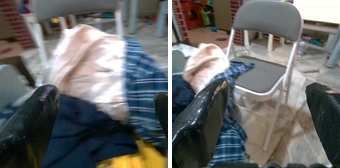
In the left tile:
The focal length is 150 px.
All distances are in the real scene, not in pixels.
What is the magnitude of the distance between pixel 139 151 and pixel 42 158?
208mm

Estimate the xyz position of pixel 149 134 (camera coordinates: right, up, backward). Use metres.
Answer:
(0.105, -0.081, -0.224)

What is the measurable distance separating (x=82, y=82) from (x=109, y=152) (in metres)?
0.138

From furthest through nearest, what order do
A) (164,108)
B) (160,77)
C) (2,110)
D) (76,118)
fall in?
(2,110) > (76,118) > (160,77) > (164,108)

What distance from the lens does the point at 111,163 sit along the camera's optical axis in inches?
9.03

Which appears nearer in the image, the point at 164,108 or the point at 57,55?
the point at 164,108

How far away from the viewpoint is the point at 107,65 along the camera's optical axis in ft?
0.880

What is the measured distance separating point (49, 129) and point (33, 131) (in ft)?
0.062

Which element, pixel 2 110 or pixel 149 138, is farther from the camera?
pixel 2 110

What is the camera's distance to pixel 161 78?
0.672 ft

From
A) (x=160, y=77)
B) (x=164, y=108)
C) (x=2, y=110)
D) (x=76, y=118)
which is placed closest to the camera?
(x=164, y=108)

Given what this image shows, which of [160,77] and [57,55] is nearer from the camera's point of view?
[160,77]

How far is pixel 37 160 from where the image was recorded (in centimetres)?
6.9

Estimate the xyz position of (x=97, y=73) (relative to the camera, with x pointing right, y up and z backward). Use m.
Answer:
(0.026, 0.020, -0.280)

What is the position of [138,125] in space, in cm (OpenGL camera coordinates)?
(8.8, -6.8, -22.8)

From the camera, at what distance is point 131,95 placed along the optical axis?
225mm

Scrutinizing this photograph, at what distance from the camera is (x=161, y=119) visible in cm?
8.7

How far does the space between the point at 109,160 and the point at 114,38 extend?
215mm

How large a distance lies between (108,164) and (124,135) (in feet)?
0.179

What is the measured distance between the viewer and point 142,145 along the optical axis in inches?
9.39

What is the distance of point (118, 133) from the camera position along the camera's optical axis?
9.99 inches

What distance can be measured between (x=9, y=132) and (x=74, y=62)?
0.244 m

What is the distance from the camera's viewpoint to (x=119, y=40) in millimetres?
268
